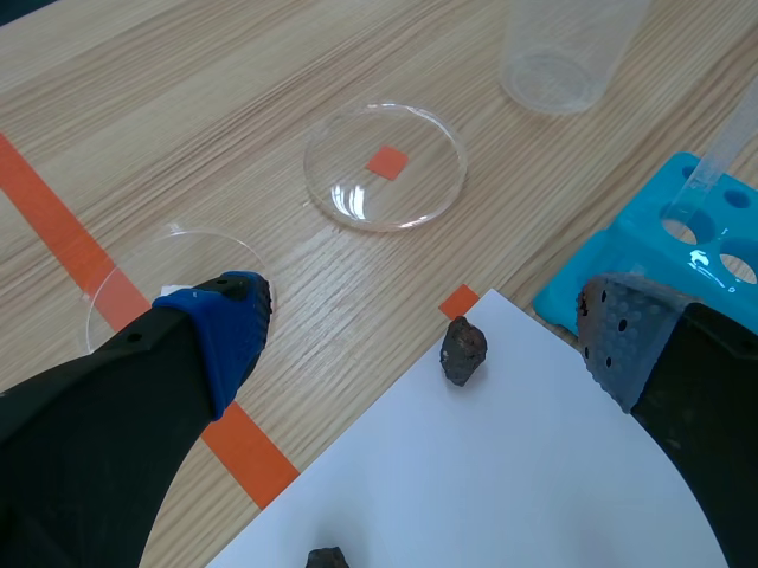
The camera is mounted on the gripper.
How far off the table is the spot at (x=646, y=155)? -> 0.0 cm
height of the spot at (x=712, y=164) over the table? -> 9.3 cm
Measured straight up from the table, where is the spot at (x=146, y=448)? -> 12.0 cm
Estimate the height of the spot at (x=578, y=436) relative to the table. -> 0.0 cm
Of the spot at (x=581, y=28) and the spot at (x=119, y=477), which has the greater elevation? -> the spot at (x=119, y=477)
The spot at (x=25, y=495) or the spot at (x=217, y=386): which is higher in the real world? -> the spot at (x=25, y=495)
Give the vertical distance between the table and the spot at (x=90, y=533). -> 12.6 cm
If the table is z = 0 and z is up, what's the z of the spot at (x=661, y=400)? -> 10.7 cm
